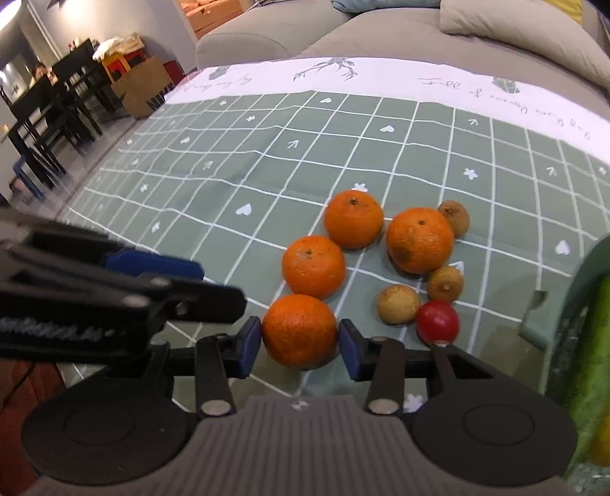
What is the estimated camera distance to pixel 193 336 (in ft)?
0.696

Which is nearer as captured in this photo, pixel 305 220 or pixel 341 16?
pixel 305 220

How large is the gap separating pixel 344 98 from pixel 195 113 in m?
0.265

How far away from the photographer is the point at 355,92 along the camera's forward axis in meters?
0.341

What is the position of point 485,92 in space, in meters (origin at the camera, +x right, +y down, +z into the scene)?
(0.258, -0.232, 0.290)

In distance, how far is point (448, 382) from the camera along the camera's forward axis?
0.207ft

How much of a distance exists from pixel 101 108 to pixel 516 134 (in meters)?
3.846

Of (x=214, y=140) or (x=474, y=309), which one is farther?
(x=214, y=140)

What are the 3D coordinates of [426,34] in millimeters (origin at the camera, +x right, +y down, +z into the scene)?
(259, -462, 415)

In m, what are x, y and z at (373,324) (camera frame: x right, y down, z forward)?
(0.048, 0.044, 0.184)

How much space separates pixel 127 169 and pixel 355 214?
40.1 cm

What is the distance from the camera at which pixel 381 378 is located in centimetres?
7.1

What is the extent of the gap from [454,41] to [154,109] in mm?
1765

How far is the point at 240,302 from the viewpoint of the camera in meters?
0.130

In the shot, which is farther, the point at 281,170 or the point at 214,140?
the point at 214,140

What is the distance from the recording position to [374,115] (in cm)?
30.1

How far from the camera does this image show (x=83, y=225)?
0.357 m

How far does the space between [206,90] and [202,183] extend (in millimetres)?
321

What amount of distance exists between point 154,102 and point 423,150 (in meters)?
1.841

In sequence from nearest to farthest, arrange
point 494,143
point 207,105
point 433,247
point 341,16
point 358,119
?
point 433,247 < point 494,143 < point 358,119 < point 207,105 < point 341,16

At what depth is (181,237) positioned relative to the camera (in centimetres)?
27.0

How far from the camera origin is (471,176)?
8.72 inches

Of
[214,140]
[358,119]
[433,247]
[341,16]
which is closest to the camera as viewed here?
[433,247]
